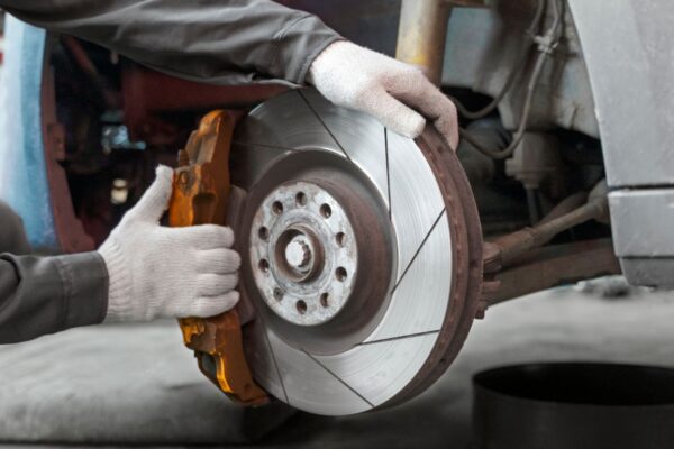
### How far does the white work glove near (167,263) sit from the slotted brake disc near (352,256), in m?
0.19

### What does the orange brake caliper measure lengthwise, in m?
0.30

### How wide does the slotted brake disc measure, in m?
0.33

